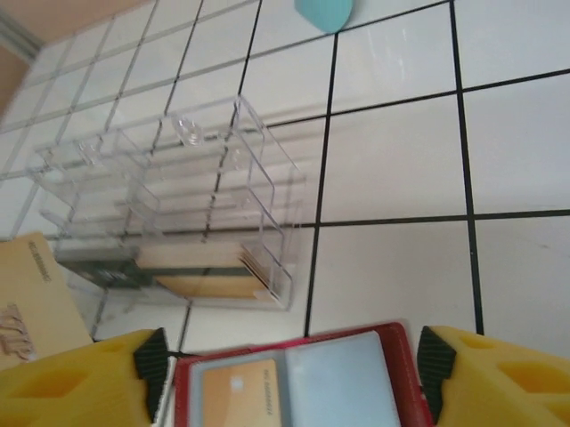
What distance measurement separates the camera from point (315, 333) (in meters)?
0.224

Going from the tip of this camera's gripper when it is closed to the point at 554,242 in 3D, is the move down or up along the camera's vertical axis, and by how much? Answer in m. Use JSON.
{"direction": "up", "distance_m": 0.021}

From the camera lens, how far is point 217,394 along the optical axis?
0.222m

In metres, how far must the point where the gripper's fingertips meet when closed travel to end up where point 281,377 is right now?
0.133

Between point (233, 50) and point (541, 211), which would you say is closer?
point (541, 211)

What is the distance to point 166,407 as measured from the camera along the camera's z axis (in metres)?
0.245

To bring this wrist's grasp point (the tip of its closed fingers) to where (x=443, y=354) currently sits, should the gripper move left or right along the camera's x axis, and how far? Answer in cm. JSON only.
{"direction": "right", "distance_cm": 3.4}

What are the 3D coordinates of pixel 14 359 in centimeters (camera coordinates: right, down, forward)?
(-12.0, 6.3, 15.5)

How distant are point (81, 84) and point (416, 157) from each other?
1.687ft

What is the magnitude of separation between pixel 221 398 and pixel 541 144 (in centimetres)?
25.3

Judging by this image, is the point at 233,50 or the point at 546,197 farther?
the point at 233,50

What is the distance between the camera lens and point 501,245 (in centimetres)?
20.0

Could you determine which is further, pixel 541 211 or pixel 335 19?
pixel 335 19

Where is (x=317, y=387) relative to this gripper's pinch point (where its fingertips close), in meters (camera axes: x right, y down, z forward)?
(0.017, 0.062, 0.105)

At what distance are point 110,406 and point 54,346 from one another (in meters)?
0.125

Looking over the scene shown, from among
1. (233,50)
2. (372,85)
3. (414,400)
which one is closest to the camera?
(414,400)

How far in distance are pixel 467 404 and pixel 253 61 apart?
36.7 cm

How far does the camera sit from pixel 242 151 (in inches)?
12.56

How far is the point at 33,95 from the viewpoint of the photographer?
59.1 centimetres

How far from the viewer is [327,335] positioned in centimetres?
21.6

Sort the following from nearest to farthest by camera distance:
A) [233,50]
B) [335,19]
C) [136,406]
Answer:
[136,406], [335,19], [233,50]

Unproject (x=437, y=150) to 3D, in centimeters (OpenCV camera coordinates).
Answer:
(10.5, -4.6, 24.0)

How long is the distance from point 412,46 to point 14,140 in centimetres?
58.9

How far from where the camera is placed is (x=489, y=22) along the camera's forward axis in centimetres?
26.5

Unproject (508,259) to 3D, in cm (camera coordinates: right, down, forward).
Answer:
(12.5, 2.4, 19.5)

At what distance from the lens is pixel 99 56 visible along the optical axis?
0.544 m
